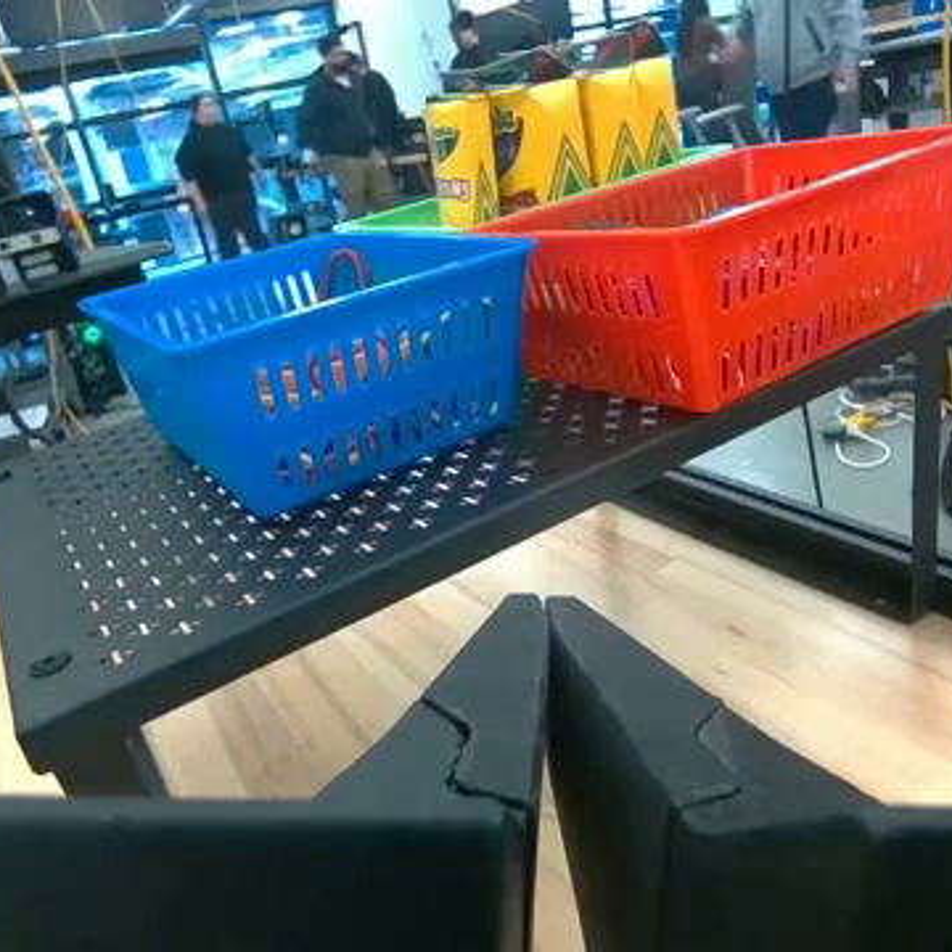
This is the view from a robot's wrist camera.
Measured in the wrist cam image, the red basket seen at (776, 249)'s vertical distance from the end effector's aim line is 33 millimetres up.
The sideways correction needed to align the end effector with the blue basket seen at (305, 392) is 56 millimetres to the left.
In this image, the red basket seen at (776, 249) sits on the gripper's right.
